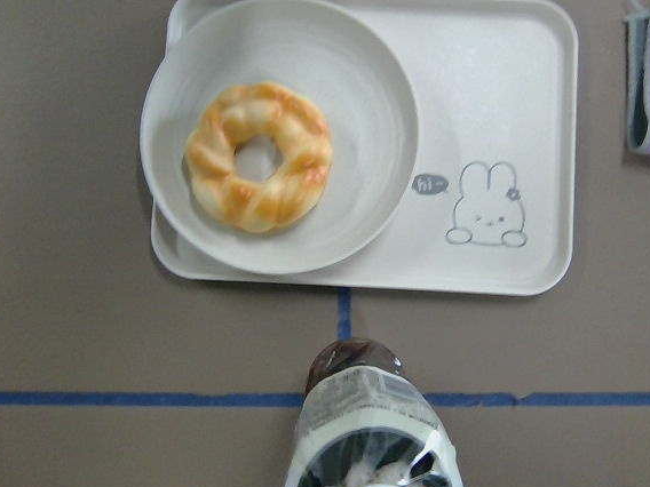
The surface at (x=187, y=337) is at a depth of 39.8 cm.
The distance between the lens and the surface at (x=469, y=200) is 40.0 cm.
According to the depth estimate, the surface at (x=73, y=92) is 41.5 cm from the camera.
